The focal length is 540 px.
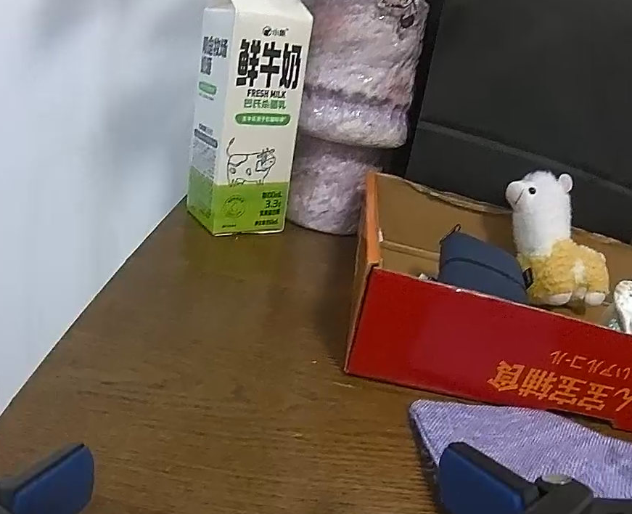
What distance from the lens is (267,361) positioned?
0.315 metres

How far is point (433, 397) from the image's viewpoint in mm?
310

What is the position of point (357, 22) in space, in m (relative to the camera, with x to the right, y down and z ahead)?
(0.039, -0.204, 0.439)

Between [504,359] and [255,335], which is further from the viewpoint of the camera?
[255,335]

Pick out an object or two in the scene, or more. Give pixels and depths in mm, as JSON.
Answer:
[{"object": "knitted purple pouch", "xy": [552, 448], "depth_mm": 260}, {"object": "red cardboard tray", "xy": [546, 367], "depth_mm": 298}]

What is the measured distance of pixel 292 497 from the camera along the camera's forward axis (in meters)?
0.223

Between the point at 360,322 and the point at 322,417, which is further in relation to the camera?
the point at 360,322

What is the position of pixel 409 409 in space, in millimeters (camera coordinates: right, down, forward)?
(54, 85, 296)

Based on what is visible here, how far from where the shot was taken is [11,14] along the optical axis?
0.561m

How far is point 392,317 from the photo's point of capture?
296 mm

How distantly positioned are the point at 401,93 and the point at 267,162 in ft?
0.457

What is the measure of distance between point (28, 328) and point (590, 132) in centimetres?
78.5

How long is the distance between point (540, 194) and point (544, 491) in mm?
398

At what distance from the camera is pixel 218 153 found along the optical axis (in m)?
0.443

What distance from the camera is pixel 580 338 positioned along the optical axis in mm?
287

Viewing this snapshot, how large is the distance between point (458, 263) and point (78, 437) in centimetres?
26.5

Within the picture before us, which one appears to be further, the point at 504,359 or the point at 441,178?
the point at 441,178

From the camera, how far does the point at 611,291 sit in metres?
0.505
